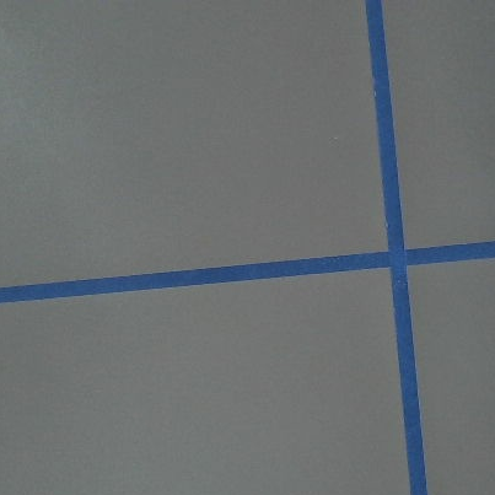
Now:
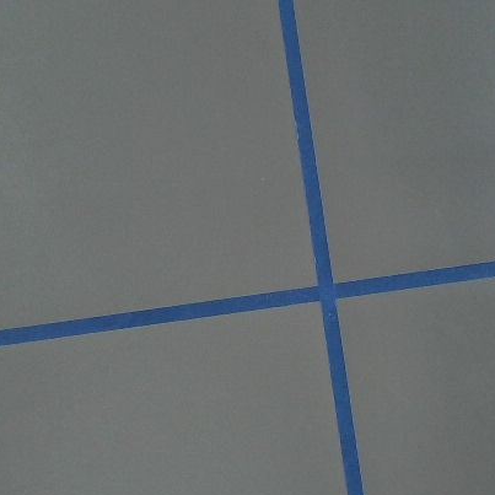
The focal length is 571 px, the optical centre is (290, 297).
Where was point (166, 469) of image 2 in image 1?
[225, 429]
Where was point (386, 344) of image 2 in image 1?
[457, 315]
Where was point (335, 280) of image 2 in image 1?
[407, 246]
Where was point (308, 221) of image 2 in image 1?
[382, 183]
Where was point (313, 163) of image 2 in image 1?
[390, 123]
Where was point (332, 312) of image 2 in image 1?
[401, 279]
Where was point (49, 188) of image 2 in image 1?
[119, 140]
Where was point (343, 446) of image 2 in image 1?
[406, 417]
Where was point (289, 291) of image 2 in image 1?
[358, 255]
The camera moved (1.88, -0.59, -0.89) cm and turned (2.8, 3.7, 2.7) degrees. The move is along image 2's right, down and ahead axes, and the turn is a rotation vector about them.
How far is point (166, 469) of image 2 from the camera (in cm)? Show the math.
In image 1: (225, 429)
Lens distortion: small
With the camera's turn undone = (225, 429) rotated by (-2.8, -3.7, -2.7) degrees = (193, 464)
Shift in x = 193 − 166 = 27 px
Pixels from centre = 193 − 290 = -97 px
Depth = (focal length × move right − pixels from centre × move ahead) / shift = (571 × 1.88 − (-97) × (-0.89)) / 27 = (1073.48 − 86.33) / 27 = 987.15 / 27 = 36.6 cm
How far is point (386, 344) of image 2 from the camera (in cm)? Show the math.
In image 1: (457, 315)
Lens distortion: small
With the camera's turn undone = (457, 315) rotated by (-2.8, -3.7, -2.7) degrees = (419, 336)
Shift in x = 419 − 386 = 33 px
Pixels from centre = 419 − 290 = 129 px
Depth = (focal length × move right − pixels from centre × move ahead) / shift = (571 × 1.88 − 129 × (-0.89)) / 33 = (1073.48 − (-114.81)) / 33 = 1188.29 / 33 = 36.0 cm
